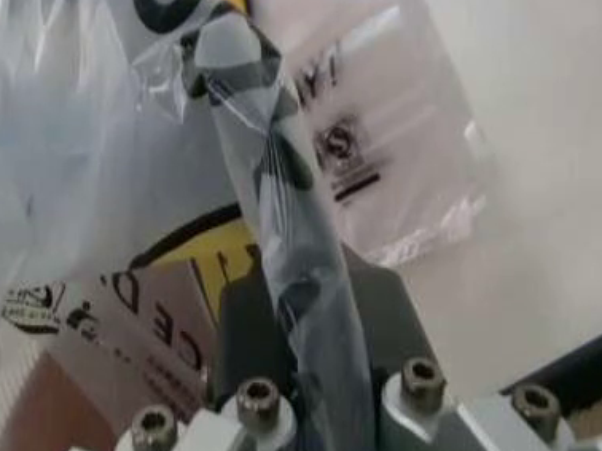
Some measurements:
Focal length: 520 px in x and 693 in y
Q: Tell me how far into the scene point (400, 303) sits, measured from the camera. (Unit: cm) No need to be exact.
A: 12 cm
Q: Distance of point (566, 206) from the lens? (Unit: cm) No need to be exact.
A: 43 cm
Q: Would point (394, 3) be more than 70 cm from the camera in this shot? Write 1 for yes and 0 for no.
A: 0
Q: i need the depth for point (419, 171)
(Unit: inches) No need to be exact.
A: 15 in
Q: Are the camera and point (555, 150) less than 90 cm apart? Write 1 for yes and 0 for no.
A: 1
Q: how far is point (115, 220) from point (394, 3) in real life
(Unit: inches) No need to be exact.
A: 11 in
